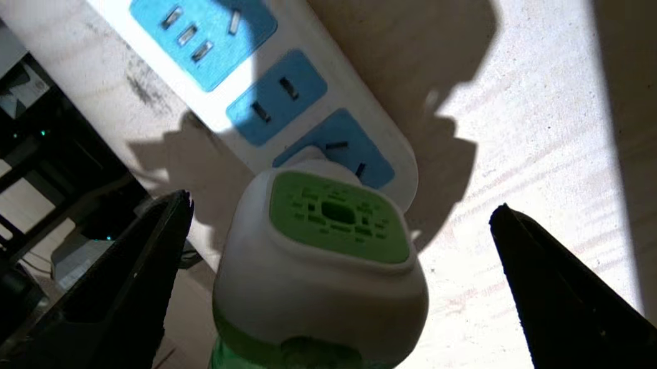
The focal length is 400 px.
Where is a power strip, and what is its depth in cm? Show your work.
Location: (248, 60)
Edge pixels: (217, 133), (325, 30)
Span in pixels = sqrt((325 - 217)**2 + (133 - 30)**2) = 149 px
Physical span ~ 5.4 cm
Depth = focal length * physical span / span in pixels = 400 * 5.4 / 149 = 14.5 cm
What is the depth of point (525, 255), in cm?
10.4
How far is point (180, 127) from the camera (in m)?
0.17
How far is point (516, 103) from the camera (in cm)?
16.6
